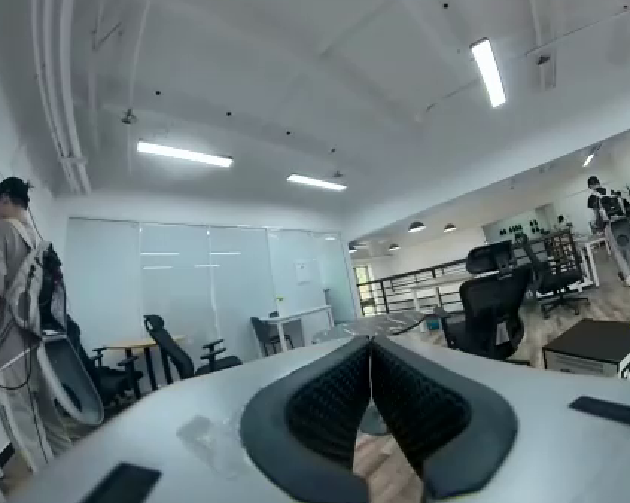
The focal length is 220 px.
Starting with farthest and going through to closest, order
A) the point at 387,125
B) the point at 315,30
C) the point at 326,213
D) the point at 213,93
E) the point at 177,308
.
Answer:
1. the point at 326,213
2. the point at 387,125
3. the point at 177,308
4. the point at 213,93
5. the point at 315,30

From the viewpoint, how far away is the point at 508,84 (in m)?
2.174

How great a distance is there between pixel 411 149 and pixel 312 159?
2.102 meters

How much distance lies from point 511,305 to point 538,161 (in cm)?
299.6

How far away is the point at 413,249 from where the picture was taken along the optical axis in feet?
18.568

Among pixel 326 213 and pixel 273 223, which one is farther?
pixel 326 213

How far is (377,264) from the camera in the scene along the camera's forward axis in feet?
18.854

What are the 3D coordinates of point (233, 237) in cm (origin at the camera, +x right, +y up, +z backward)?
(-143.9, 23.1, -396.6)

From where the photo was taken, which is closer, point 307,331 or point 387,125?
point 387,125

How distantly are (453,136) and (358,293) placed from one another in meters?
4.065

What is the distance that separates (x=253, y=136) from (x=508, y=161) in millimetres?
4238

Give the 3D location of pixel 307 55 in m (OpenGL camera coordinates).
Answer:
(-0.208, 2.379, -2.209)

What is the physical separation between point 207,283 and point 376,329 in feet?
9.808

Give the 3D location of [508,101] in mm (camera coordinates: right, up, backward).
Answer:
(3205, 2563, -2421)

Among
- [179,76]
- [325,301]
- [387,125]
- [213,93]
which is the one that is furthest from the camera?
[325,301]

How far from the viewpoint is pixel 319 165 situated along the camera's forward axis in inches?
179.67

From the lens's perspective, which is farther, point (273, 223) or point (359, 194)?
point (359, 194)

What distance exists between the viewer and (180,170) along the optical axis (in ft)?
11.775

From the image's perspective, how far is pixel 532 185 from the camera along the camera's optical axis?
419.1 cm

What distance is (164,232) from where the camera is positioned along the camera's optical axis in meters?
3.291

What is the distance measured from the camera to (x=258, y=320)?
3375mm

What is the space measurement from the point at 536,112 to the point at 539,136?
455 millimetres

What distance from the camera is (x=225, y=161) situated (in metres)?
2.843
